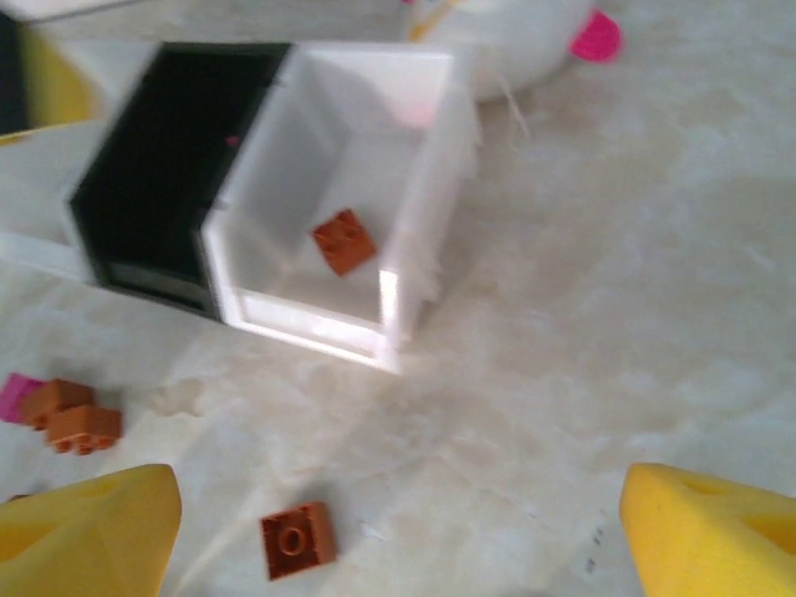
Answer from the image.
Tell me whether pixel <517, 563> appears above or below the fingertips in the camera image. below
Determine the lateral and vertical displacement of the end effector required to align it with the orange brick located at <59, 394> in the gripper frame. left by 22.9 cm, down by 12.5 cm
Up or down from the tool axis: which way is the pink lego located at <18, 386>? down
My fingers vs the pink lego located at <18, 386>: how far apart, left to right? left by 26.5 cm
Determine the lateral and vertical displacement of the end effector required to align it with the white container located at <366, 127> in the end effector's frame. left by 2.3 cm, up by 3.3 cm
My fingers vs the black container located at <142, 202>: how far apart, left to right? left by 18.9 cm
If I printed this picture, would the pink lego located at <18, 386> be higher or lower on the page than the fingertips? higher
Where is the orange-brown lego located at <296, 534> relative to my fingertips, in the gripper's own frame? left by 5.5 cm, down by 15.2 cm, forward by 11.2 cm
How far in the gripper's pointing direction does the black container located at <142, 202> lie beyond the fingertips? 28.8 cm
